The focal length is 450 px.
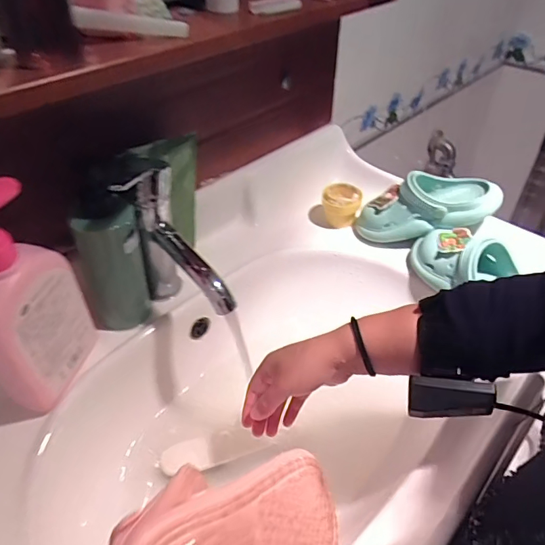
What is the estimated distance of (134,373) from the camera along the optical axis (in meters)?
0.53

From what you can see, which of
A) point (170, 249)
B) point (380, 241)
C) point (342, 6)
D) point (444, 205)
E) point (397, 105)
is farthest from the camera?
point (397, 105)

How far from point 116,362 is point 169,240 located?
0.521ft

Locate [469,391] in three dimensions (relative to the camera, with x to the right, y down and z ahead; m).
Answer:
(0.165, 0.100, 0.379)

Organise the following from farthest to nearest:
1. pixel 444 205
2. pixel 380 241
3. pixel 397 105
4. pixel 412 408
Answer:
pixel 397 105 → pixel 380 241 → pixel 444 205 → pixel 412 408

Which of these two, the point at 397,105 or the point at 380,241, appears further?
the point at 397,105

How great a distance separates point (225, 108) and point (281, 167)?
12.3 cm

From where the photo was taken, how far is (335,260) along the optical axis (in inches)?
26.63

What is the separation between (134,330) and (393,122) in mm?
782

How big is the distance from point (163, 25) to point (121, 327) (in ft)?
1.06

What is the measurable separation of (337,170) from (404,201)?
0.15 meters

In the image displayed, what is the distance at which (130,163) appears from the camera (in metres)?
0.47

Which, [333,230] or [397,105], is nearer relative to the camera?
[333,230]

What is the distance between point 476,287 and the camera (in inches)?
15.57

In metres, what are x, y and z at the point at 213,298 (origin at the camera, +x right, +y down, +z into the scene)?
(-0.059, 0.026, 0.454)

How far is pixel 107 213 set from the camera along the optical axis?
44.1 centimetres

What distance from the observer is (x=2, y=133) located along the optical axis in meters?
0.43

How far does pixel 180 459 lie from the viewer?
20.50 inches

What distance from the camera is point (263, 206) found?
69.0cm

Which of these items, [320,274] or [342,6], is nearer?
[342,6]

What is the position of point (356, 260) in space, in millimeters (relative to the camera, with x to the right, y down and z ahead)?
(126, -18, 683)

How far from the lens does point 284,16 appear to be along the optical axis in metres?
0.45

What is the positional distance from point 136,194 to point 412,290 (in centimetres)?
39.6
